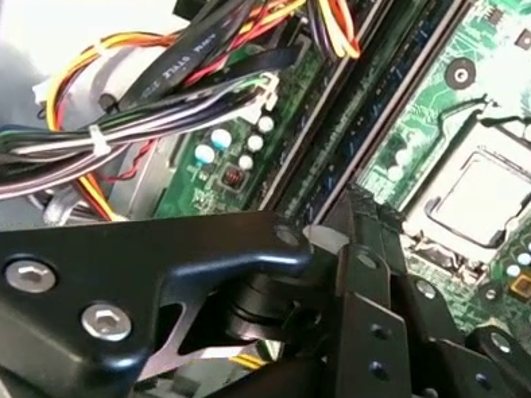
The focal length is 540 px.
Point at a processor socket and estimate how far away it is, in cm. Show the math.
Location: (491, 180)
Edges: (441, 249), (521, 141)
Size in pixels = √((521 - 441)² + (249 - 141)²) = 134 px
Physical size ≈ 5.6 cm
Distance from the camera = focal length × physical size / size in pixels = 540 × 5.6 / 134 = 22.6 cm
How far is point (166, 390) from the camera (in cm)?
30.5
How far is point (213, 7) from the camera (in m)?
0.136
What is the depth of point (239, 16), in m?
0.136
